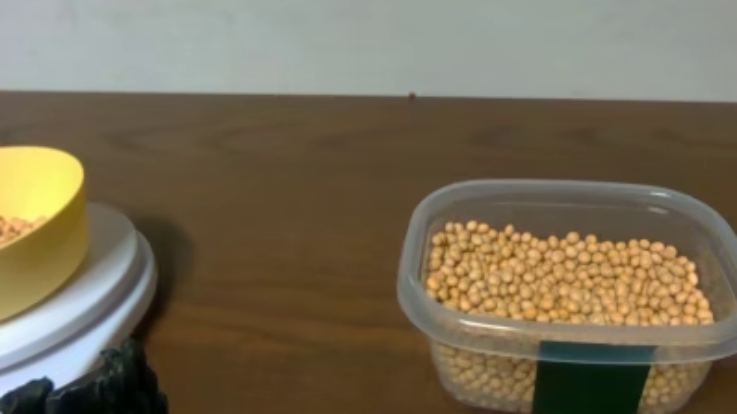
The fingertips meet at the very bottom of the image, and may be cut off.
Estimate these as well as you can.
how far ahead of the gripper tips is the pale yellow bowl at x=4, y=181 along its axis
23.6 cm in the pointing direction.
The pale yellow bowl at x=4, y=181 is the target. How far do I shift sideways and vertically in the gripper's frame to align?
It's 25.3 cm to the left and 6.6 cm down.
